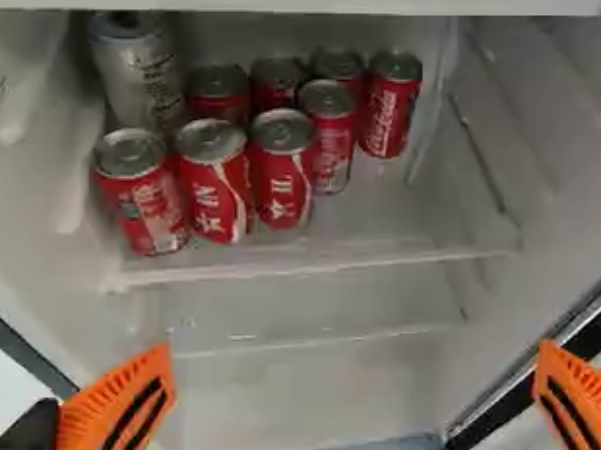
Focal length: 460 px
The red cans at pixel column 214, row 181: how wide?
(A) 3.1 cm (B) 5.1 cm (C) 8.3 cm
Answer:
B
What's the overall length of the red cans at pixel column 214, row 181?
(A) 10.9 cm (B) 5.5 cm
Answer:
A
